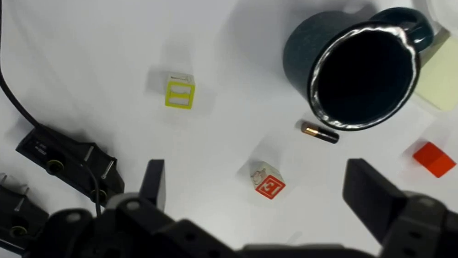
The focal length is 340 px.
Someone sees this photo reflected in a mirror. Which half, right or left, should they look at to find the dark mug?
left

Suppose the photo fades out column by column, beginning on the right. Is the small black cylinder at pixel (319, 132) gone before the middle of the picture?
yes

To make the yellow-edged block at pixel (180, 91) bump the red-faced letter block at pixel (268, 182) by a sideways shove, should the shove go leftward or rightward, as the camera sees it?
rightward

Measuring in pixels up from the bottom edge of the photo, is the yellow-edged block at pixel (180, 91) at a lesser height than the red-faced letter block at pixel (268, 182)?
no

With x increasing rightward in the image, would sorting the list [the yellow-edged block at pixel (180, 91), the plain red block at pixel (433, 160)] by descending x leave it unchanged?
no

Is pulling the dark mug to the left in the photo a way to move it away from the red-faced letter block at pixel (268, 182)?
no

